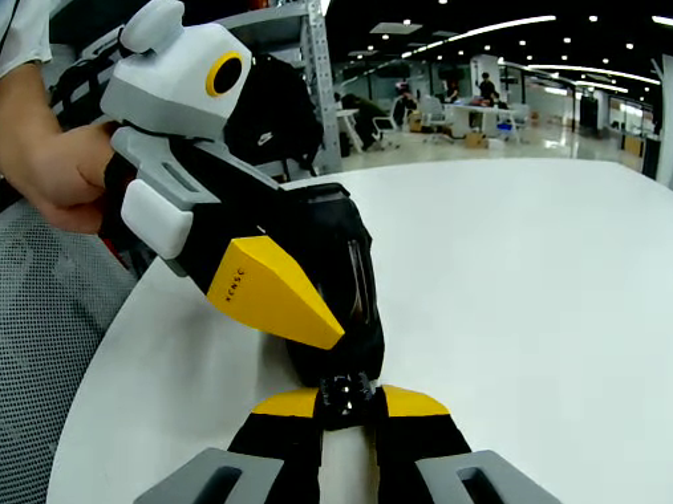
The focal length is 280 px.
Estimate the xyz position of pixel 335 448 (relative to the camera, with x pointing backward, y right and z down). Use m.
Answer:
(-0.107, -0.002, 0.091)

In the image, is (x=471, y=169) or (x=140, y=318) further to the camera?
(x=471, y=169)

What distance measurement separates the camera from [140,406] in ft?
0.42

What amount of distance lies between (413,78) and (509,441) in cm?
604.4

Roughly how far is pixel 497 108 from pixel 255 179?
5.29 m

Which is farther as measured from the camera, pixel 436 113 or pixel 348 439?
pixel 436 113

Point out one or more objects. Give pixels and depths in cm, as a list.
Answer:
- case (337, 275): 12.7 cm

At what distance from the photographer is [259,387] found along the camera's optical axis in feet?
0.47

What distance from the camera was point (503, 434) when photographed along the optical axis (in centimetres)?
9.4

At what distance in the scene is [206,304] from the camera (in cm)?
22.0

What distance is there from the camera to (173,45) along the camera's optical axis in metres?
0.09

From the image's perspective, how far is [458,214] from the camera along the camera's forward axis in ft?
1.00

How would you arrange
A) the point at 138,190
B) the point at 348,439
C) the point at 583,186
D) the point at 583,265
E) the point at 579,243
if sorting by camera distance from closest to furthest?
1. the point at 138,190
2. the point at 348,439
3. the point at 583,265
4. the point at 579,243
5. the point at 583,186

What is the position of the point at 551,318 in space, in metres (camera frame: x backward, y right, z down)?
(-0.144, 0.143, 0.046)

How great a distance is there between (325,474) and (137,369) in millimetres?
153

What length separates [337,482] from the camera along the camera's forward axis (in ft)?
0.30

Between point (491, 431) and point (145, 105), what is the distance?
0.22m

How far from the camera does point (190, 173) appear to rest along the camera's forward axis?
5.11 inches
